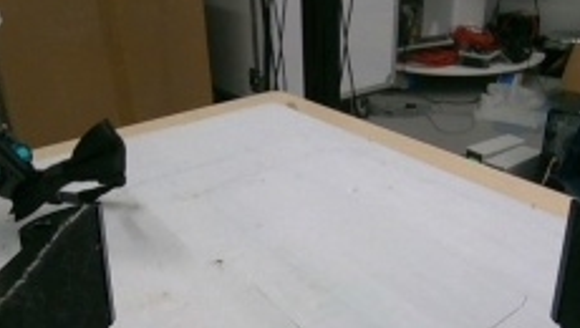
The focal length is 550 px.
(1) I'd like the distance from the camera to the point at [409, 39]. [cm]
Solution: About 310.0 cm
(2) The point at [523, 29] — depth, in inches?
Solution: About 122.4 in
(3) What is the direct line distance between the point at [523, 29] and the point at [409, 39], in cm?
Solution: About 62.6 cm
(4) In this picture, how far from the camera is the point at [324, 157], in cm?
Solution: About 57.1 cm
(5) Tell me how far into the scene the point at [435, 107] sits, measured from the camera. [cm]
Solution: About 274.3 cm
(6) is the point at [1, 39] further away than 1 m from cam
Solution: Yes
